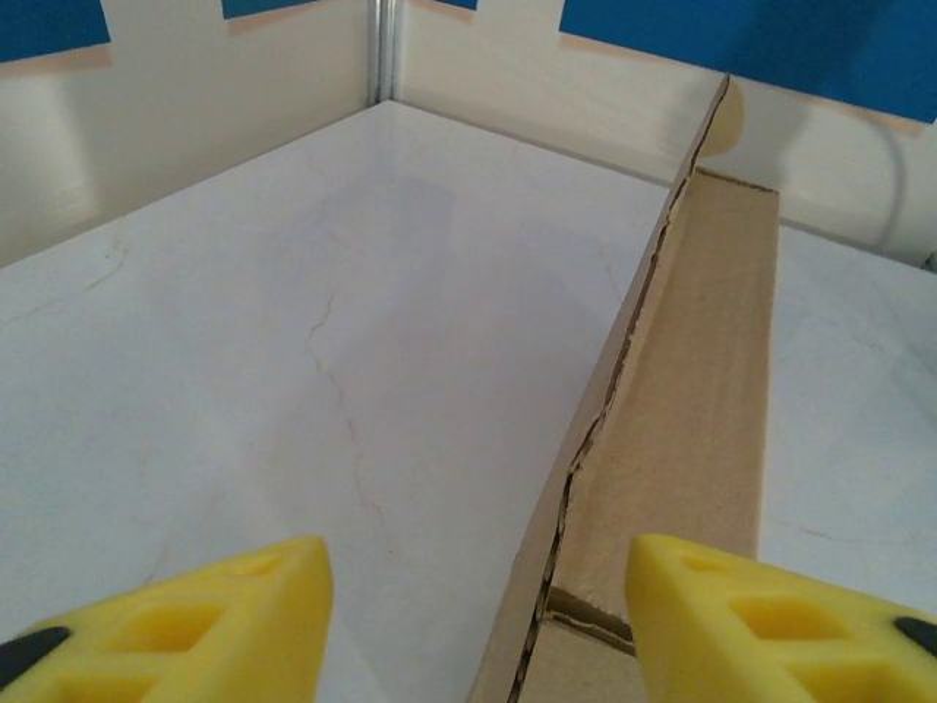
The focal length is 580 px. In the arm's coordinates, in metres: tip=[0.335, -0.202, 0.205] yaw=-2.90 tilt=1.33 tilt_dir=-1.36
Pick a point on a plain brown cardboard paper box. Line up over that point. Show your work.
Plain brown cardboard paper box: at (662, 447)
Spot straight below the gripper: below the picture
Gap right in the picture ~ 0.057 m
Gap up in the picture ~ 0.060 m
Picture right, in the arm's axes = (cos(yaw), sin(yaw)) = (cos(-2.90), sin(-2.90)) = (-0.971, -0.239)
Picture up, in the arm's axes = (-sin(yaw), cos(yaw)) = (0.239, -0.971)
Move = gap right * picture right + gap up * picture up = 0.057 * (-0.971, -0.239) + 0.060 * (0.239, -0.971) = (-0.041, -0.072) m
New position = tip + move = (0.335, -0.202) + (-0.041, -0.072) = (0.294, -0.274) m
Distance to move = sqrt((-0.041)**2 + (-0.072)**2) = 0.083 m
Lined up already (within 0.02 m)? 0.083 >= 0.02, so no
